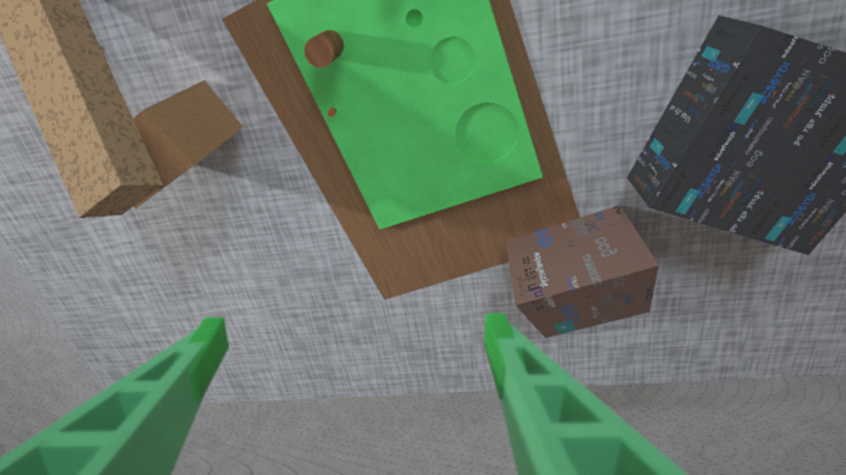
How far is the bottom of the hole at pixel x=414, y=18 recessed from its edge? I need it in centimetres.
0.6
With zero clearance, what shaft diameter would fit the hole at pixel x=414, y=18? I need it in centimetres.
1.4
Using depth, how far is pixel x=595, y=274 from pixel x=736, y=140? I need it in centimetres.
13.8
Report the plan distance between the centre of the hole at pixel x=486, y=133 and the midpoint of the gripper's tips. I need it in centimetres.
7.6
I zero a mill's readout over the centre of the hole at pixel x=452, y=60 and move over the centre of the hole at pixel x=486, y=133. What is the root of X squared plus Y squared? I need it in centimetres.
6.8
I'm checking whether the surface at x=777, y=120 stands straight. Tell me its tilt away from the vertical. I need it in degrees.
90
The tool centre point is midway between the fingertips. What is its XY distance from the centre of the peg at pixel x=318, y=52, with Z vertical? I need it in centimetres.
8.4
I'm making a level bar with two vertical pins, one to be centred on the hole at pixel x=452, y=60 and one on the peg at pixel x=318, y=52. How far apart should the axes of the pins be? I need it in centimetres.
10.0
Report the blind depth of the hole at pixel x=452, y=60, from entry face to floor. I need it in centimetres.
0.3
